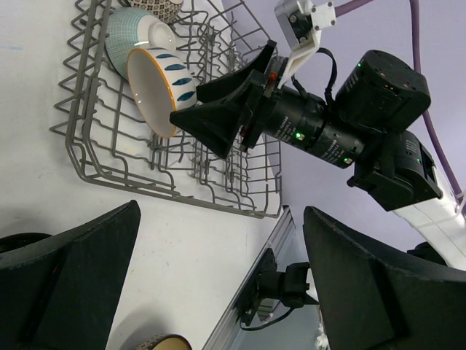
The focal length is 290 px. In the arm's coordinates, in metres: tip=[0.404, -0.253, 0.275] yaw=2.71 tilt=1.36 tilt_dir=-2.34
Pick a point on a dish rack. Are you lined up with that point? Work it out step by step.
Dish rack: at (115, 152)
Where the gripper would land if lowered straight down: (14, 232)
Offset right in the image ≈ 0.097 m
Offset up in the image ≈ 0.119 m
Image right, in the arm's axes = (cos(yaw), sin(yaw)) = (cos(2.71), sin(2.71)) = (-0.908, 0.418)
Image up, in the arm's axes = (-sin(yaw), cos(yaw)) = (-0.418, -0.908)
Move = offset right * image right + offset up * image up = 0.097 * (-0.908, 0.418) + 0.119 * (-0.418, -0.908) = (-0.138, -0.068) m
New position = tip + move = (0.404, -0.253) + (-0.138, -0.068) = (0.266, -0.321) m
Distance to move = sqrt((-0.138)^2 + (-0.068)^2) = 0.154 m
Lined up (within 0.02 m)? 0.154 >= 0.02, so no
